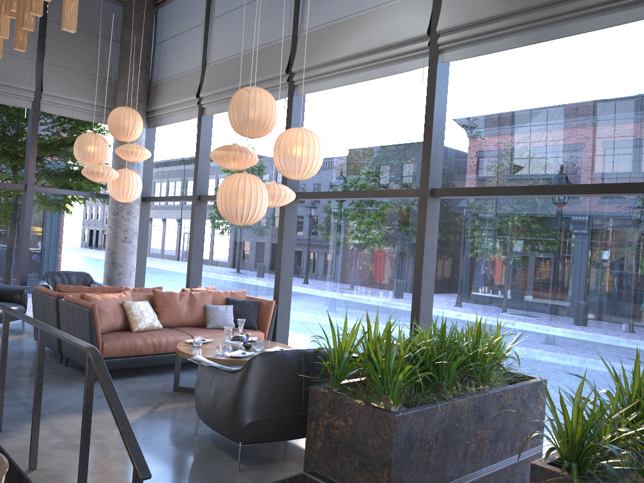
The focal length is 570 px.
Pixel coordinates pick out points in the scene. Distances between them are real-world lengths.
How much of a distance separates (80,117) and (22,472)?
708 centimetres

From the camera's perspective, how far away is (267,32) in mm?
7233

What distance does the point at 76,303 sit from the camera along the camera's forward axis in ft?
18.1

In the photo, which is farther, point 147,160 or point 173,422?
point 147,160

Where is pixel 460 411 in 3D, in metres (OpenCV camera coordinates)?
(0.86, 1.06, 3.53)

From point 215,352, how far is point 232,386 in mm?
1407

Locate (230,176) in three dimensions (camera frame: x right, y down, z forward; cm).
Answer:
(-82, -58, 503)

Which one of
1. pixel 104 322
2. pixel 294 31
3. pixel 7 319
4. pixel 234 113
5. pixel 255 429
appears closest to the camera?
pixel 255 429

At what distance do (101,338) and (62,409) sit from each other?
0.94 meters

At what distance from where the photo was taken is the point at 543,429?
4.32 m

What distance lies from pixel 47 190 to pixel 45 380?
14.9ft

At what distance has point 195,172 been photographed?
830 centimetres

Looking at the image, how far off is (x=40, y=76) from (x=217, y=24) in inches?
116

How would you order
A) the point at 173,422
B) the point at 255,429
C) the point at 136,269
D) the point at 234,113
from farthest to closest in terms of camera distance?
1. the point at 136,269
2. the point at 234,113
3. the point at 173,422
4. the point at 255,429

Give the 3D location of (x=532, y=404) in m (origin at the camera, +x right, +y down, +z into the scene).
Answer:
(1.55, 1.20, 4.18)

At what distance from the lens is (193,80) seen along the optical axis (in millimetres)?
8482

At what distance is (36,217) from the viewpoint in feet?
54.8

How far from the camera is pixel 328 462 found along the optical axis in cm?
344

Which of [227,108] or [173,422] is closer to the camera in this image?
[173,422]

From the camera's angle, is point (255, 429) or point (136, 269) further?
point (136, 269)

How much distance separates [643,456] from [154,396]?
3.89 meters

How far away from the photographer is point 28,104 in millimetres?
8625

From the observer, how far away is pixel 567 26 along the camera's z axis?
4.40m
